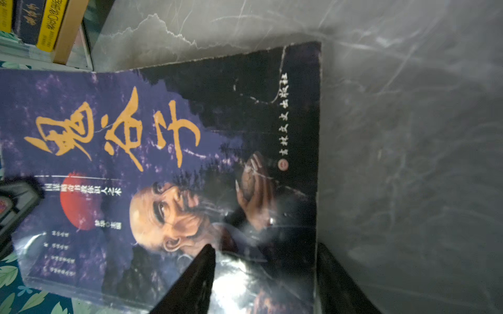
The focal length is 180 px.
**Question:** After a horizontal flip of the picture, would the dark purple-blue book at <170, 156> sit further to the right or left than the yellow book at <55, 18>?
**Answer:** Left

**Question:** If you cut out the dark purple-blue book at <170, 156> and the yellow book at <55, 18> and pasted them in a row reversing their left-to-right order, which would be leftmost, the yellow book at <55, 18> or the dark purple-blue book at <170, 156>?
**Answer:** The dark purple-blue book

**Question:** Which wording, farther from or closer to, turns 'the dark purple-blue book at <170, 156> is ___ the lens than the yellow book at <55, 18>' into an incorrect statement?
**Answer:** Farther from

